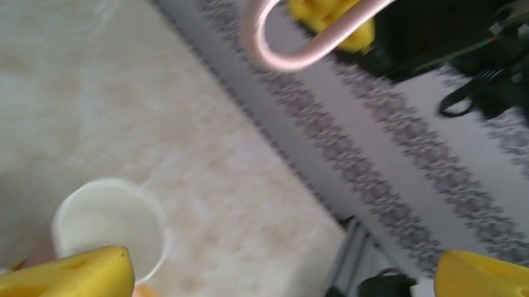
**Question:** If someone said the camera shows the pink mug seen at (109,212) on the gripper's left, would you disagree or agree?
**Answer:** Agree.

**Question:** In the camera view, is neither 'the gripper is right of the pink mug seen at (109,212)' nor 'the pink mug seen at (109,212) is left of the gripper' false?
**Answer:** Yes.

